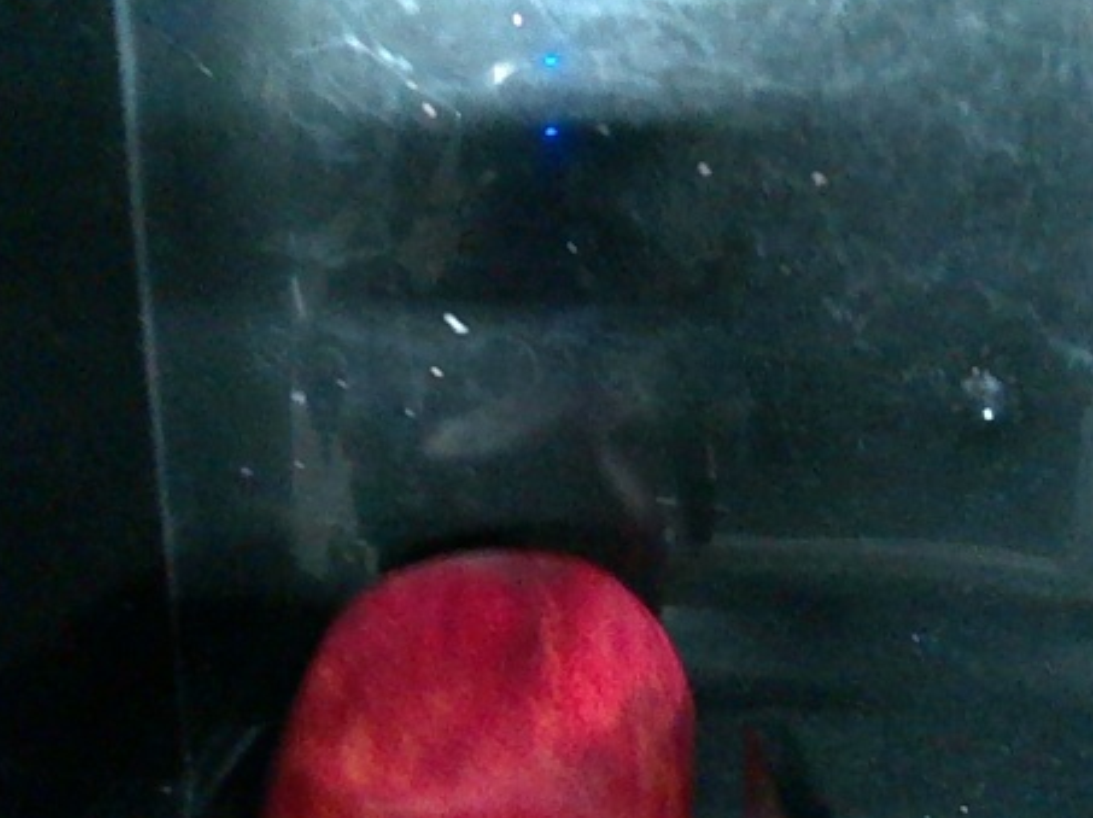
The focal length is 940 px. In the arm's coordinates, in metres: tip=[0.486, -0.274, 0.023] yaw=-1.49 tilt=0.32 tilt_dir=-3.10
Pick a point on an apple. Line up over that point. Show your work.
Apple: at (478, 766)
Going straight down, the gripper lands at: (516, 664)
Offset right in the picture ≈ -0.001 m
Offset up in the picture ≈ 0.027 m, after correcting for the viewing angle (in raw pixels, the point is below the landing spot)
Picture right, in the arm's axes = (cos(yaw), sin(yaw)) = (cos(-1.49), sin(-1.49)) = (0.081, -0.997)
Picture up, in the arm's axes = (-sin(yaw), cos(yaw)) = (0.997, 0.081)
Move = offset right · picture right + offset up · picture up = -0.001 · (0.081, -0.997) + 0.027 · (0.997, 0.081) = (0.027, 0.003) m
New position = tip + move = (0.486, -0.274) + (0.027, 0.003) = (0.513, -0.271) m
Length of the move = √(0.027² + 0.003²) = 0.027 m
Lined up before moving (within 0.02 m)? 0.027 ≥ 0.02, so no
